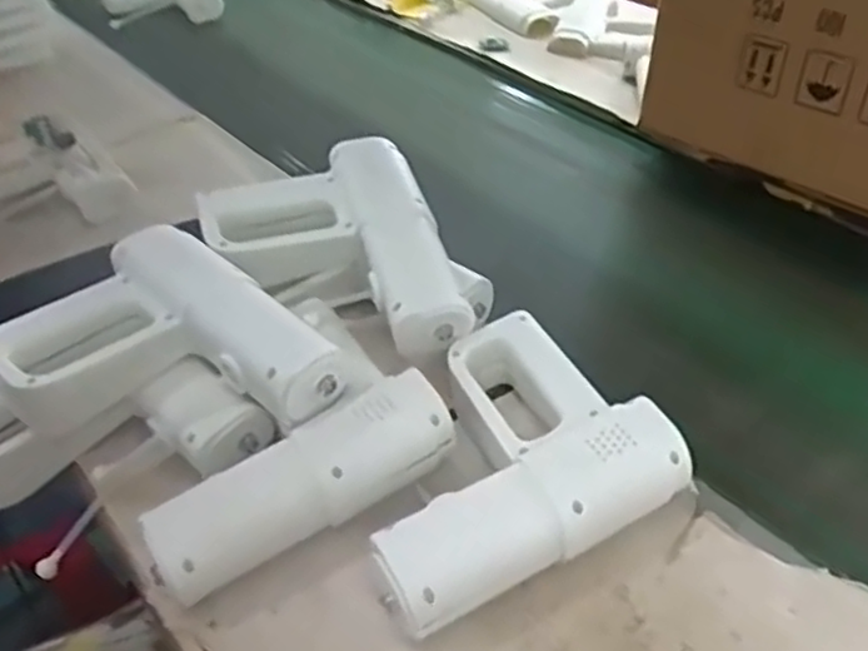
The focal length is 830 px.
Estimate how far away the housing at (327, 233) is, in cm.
67.7
